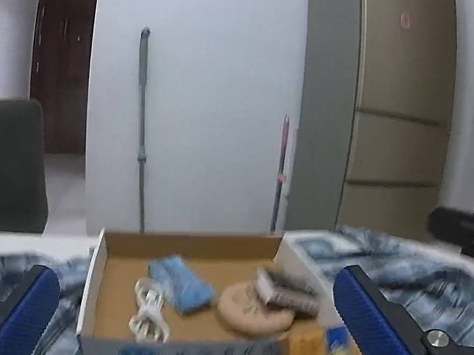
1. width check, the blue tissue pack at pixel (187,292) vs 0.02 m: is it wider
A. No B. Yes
B
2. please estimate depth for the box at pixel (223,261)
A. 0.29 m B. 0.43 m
B
